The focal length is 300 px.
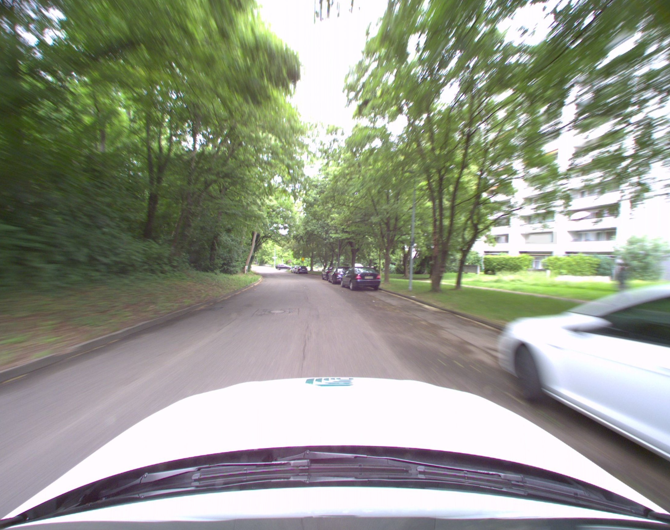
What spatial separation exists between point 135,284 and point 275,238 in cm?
4379

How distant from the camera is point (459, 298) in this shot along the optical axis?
11686 millimetres

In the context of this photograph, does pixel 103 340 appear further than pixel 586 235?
No

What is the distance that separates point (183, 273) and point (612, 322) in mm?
16984

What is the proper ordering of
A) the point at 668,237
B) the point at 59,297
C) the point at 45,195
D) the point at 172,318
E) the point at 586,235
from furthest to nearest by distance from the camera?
1. the point at 586,235
2. the point at 668,237
3. the point at 45,195
4. the point at 172,318
5. the point at 59,297

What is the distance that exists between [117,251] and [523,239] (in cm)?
5008

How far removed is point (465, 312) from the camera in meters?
8.69

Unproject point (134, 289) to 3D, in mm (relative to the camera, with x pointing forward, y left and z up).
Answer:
(9826, 6842, -833)

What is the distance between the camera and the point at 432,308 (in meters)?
10.4

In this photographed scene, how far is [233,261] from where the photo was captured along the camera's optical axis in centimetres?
2976

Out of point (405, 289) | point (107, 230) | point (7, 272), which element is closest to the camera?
point (7, 272)

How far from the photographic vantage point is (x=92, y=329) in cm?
613

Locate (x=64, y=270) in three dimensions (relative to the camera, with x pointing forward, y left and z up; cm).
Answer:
(802, 757, -16)

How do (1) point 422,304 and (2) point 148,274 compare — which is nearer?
(1) point 422,304

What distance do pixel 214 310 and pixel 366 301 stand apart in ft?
19.4

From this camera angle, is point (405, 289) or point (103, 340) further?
point (405, 289)

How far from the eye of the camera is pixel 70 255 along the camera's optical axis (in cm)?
860

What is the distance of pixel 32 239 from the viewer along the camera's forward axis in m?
6.87

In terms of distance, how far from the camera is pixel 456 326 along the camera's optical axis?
7.30m

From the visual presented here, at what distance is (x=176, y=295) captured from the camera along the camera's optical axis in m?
11.4

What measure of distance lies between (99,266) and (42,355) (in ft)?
20.1

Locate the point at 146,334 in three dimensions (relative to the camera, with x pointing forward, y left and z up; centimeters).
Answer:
(659, 428, -156)

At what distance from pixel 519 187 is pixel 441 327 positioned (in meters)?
14.4
